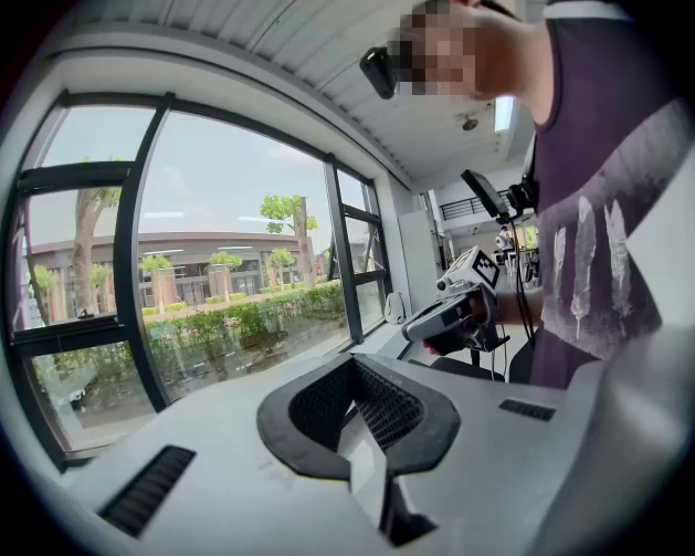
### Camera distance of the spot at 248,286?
~3.3 ft

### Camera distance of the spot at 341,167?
~5.4 ft

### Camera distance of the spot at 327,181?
~5.0 ft

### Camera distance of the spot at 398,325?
~6.1 ft

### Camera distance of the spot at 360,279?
~5.8 ft

